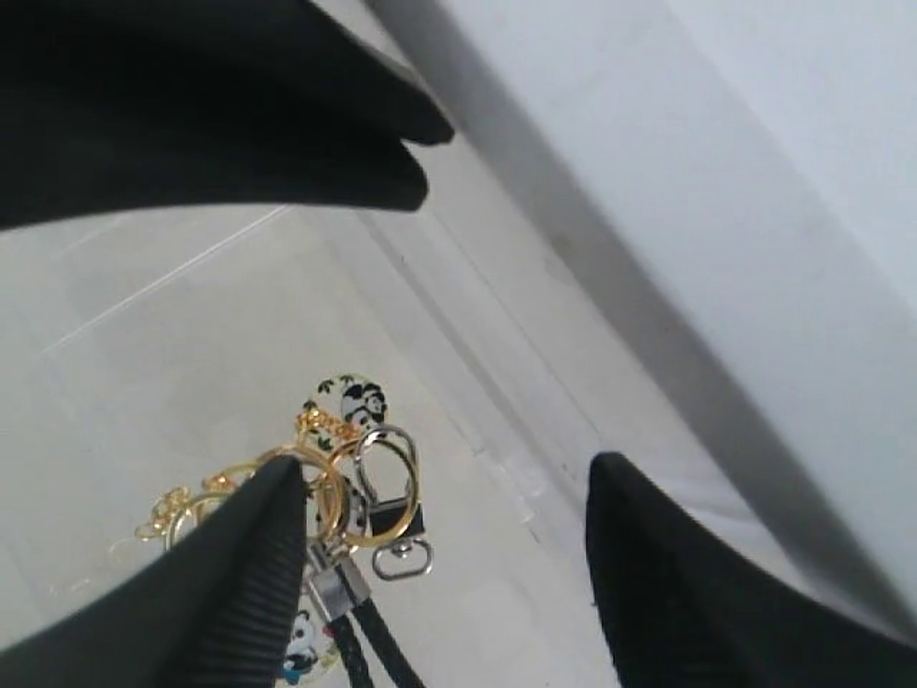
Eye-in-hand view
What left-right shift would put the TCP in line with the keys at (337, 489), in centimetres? Approximately 3.3 centimetres to the left.
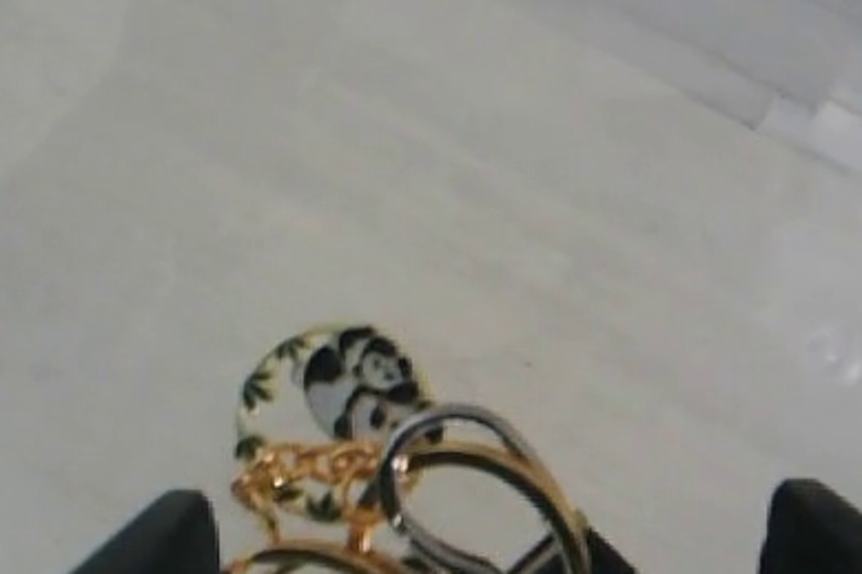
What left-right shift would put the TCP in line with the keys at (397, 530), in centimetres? Approximately 1.1 centimetres to the left.
